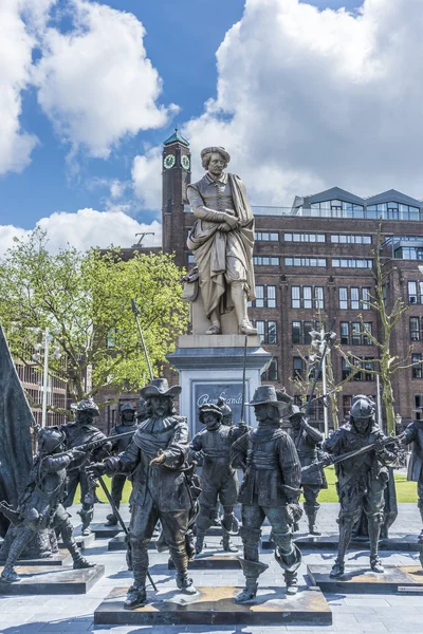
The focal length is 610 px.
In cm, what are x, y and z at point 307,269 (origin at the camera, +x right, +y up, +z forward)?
(916, 450, 5862)

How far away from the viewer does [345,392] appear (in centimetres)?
5591

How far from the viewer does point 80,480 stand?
34.4ft

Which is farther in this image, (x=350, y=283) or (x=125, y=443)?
(x=350, y=283)

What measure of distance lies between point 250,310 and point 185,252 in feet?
26.4

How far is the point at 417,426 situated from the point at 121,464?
458 centimetres

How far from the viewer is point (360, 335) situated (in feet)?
190

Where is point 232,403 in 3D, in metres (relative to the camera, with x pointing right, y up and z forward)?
(0.36, -1.49, 10.60)

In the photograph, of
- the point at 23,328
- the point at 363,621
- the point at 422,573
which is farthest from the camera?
the point at 23,328

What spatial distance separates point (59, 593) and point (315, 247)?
2140 inches

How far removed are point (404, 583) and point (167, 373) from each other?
47.6m

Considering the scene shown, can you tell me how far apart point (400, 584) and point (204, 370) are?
4922 mm

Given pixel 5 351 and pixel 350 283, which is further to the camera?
pixel 350 283

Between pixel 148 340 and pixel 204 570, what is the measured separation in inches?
884

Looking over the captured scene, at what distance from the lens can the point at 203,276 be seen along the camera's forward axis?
11672 mm

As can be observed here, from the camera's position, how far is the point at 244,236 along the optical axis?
469 inches

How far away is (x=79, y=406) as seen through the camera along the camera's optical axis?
9.86 m

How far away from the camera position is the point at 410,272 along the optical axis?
57.0 meters

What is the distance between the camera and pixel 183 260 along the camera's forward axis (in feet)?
185

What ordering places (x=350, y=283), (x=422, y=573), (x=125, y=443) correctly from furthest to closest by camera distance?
(x=350, y=283), (x=125, y=443), (x=422, y=573)

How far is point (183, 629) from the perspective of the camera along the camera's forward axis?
5.87 m

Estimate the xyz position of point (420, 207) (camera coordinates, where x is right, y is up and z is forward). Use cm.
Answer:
(2218, 1162, 6506)

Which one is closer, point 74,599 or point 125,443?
point 74,599
